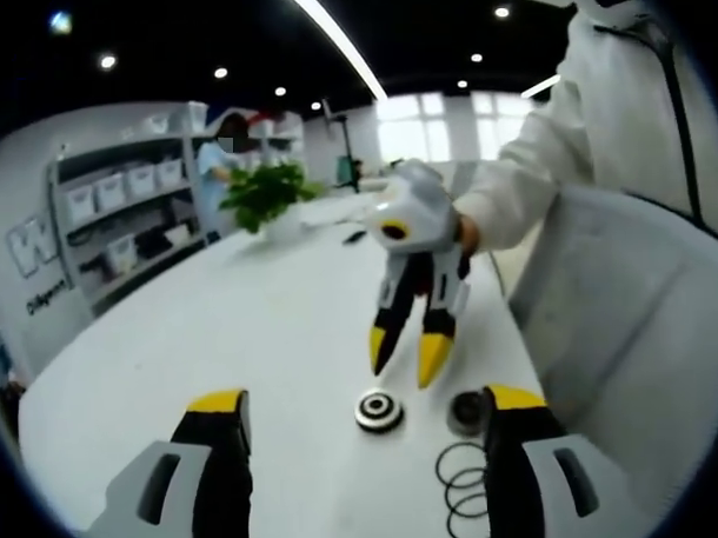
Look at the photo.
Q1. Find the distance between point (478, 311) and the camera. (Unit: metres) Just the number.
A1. 0.317

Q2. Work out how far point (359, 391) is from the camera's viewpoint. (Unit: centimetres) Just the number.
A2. 23.2

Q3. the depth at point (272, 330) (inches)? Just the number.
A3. 14.2

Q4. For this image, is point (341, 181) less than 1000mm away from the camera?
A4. No

